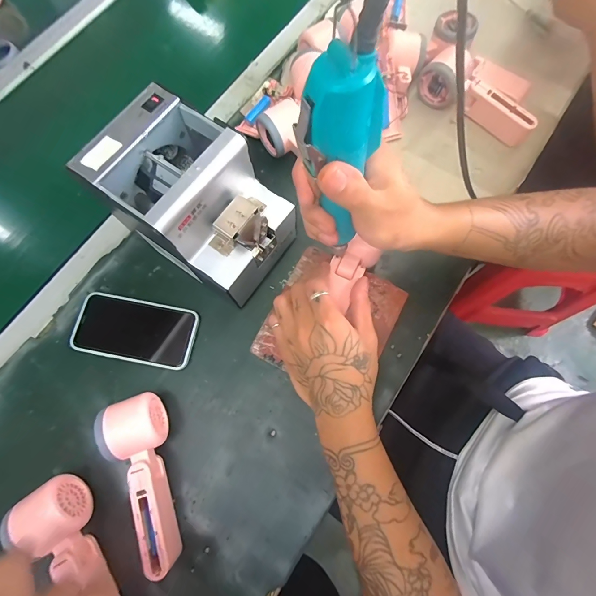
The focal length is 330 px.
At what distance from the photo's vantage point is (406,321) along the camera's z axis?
401 mm

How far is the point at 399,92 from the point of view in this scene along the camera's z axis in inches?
17.95

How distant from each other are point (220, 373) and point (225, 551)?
18.6cm

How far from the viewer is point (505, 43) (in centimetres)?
52.4

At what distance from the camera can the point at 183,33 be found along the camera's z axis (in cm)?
66.7

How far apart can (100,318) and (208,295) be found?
13.5 cm

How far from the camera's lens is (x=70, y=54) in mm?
623

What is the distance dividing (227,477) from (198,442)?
0.165 feet

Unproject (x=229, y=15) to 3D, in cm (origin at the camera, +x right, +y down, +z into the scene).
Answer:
(-13.7, -56.6, 65.3)

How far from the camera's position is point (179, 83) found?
731 mm

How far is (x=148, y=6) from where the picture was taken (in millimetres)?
626

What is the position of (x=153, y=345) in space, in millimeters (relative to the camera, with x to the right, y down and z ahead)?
(-175, 58, 398)

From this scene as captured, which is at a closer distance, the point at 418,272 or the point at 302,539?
the point at 302,539

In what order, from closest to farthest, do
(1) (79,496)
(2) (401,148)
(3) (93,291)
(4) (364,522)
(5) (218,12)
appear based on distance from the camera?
(4) (364,522) < (1) (79,496) < (3) (93,291) < (2) (401,148) < (5) (218,12)

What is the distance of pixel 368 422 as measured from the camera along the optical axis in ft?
1.00

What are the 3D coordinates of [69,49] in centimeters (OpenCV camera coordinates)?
(-43.2, -47.0, 61.7)

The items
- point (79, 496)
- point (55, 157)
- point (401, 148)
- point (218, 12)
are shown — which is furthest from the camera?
point (55, 157)

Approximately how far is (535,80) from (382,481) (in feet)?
1.97

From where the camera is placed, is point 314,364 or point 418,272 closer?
point 314,364

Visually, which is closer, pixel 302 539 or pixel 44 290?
pixel 302 539

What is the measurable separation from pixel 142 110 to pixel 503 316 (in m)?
1.04

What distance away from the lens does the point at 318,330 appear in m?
0.30

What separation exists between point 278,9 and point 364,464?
2.670 ft
